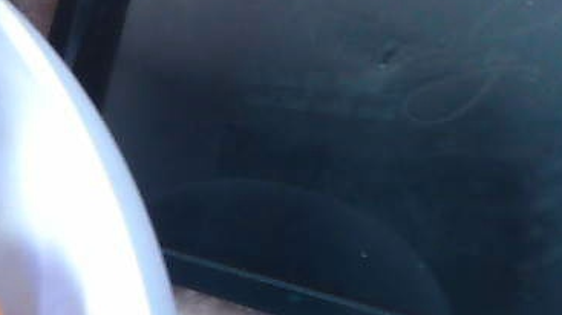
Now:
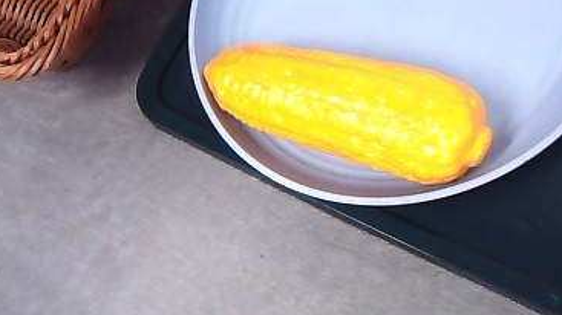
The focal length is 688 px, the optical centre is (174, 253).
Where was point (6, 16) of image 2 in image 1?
out of view
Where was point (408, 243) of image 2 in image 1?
out of view
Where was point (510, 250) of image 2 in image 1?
out of view
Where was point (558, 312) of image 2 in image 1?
out of view
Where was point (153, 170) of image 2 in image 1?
hidden
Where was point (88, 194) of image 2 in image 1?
out of view
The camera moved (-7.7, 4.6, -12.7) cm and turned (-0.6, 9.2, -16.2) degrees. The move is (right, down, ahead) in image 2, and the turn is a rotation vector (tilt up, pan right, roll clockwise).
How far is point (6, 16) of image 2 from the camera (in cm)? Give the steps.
Match in image 1: out of view, so can't triangulate
Estimated depth ≈ 42.3 cm
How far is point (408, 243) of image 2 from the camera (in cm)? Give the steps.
Match in image 1: out of view, so can't triangulate
Estimated depth ≈ 31.9 cm
